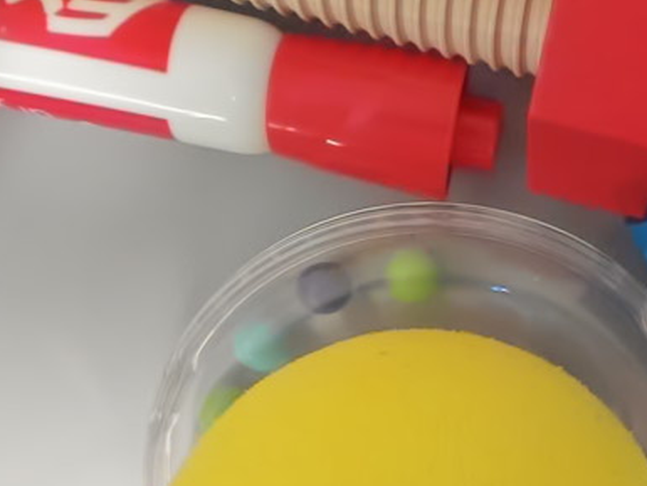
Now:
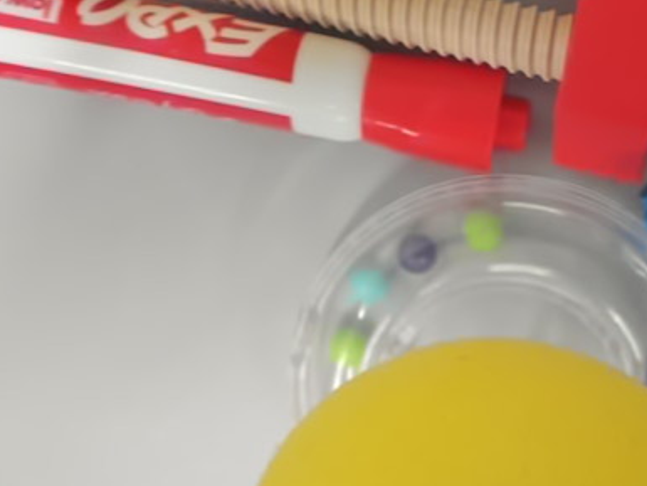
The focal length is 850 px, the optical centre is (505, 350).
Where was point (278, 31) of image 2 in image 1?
[150, 2]
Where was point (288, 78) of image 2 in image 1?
[162, 66]
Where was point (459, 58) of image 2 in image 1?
[398, 41]
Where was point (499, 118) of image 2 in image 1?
[457, 125]
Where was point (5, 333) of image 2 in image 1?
out of view
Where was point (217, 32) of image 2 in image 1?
[65, 4]
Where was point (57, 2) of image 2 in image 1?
out of view
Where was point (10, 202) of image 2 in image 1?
out of view
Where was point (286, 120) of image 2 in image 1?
[162, 125]
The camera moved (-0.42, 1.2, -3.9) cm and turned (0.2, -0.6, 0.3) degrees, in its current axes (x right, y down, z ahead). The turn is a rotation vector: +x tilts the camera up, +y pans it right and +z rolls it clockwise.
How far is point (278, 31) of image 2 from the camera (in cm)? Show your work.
Same point in image 1: (150, 2)
Lens distortion: small
With the camera's turn undone = (150, 2) rotated by (-0.2, 0.6, -0.3) degrees = (159, 9)
Disparity in x = 159 − 278 = -119 px
Pixels from centre = 159 − 505 = -346 px
Depth = (focal length × move right − pixels from centre × move ahead) / disparity = (850 × (-0.42) − (-346) × (-3.9)) / (-119) = (-357 − 1349.4) / (-119) = -1706.4 / (-119) = 14.3 cm
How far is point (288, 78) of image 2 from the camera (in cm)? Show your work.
Same point in image 1: (162, 66)
Lens distortion: small
With the camera's turn undone = (162, 66) rotated by (-0.2, 0.6, -0.3) degrees = (171, 72)
Disparity in x = 171 − 288 = -117 px
Pixels from centre = 171 − 505 = -334 px
Depth = (focal length × move right − pixels from centre × move ahead) / disparity = (850 × (-0.42) − (-334) × (-3.9)) / (-117) = (-357 − 1302.6) / (-117) = -1659.6 / (-117) = 14.2 cm
